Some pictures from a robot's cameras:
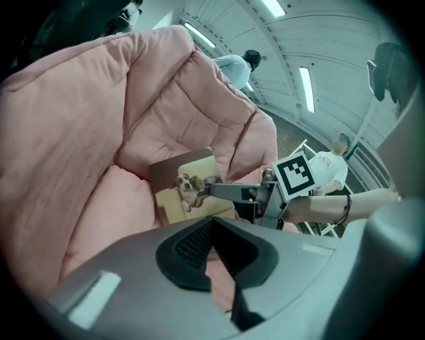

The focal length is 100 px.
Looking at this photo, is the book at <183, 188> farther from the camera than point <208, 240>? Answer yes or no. yes
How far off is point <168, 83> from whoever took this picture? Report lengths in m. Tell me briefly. Roughly 0.243 meters.
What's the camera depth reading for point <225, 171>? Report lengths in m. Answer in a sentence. I'd say 0.398 meters.
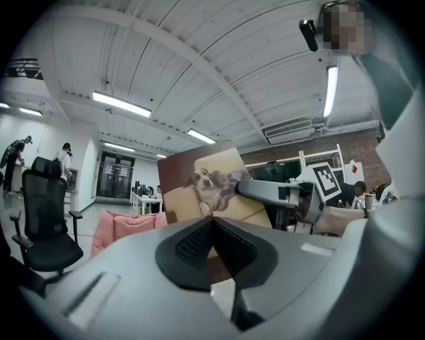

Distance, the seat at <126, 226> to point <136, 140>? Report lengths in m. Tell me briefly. About 3.787 meters apart.
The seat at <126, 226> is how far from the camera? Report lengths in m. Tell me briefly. Somewhere near 0.587 meters.
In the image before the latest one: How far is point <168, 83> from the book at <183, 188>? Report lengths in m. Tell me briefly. Approximately 0.321 meters.
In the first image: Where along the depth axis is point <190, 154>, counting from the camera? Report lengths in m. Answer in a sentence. The camera is 0.232 meters from point <190, 154>.
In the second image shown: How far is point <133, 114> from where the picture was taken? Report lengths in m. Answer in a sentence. It's about 1.899 meters away.
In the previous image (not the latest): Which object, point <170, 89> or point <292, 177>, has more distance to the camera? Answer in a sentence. I'd go with point <170, 89>.
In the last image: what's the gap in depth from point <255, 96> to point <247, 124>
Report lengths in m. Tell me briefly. By about 0.909 meters.
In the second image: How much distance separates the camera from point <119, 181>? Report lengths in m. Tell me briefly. Around 3.433 meters.
